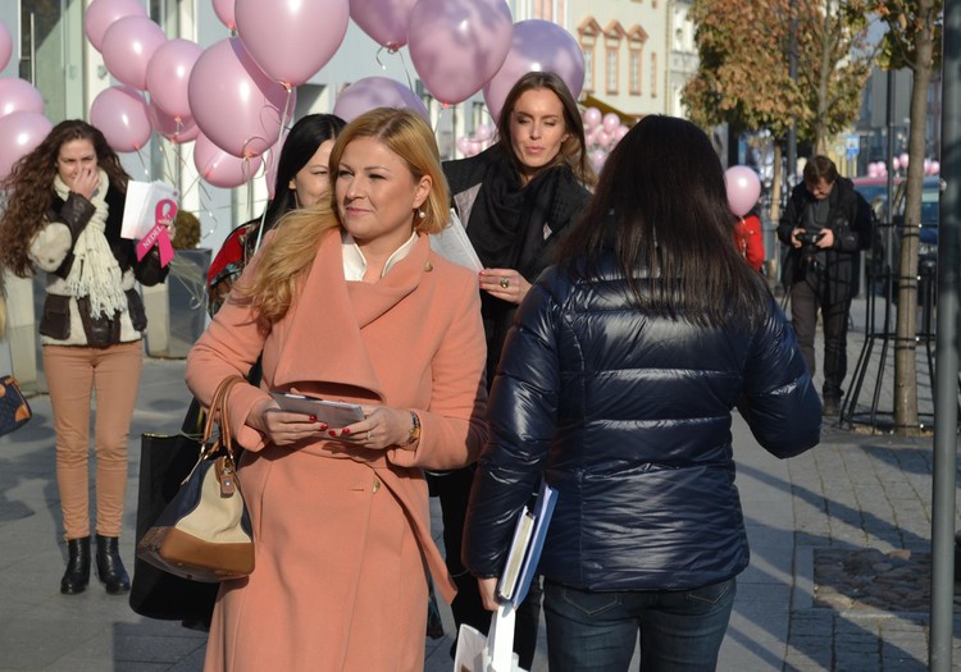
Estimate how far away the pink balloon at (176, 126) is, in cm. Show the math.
Edge pixels: (149, 113), (199, 131)
True span ≈ 30.6 cm
Span in pixels = sqrt((199 - 149)^2 + (131 - 113)^2) = 53 px
Focal length ≈ 1660 px
Distance from the camera = focal length * true span / span in pixels = 1660 * 30.6 / 53 = 958.4 cm
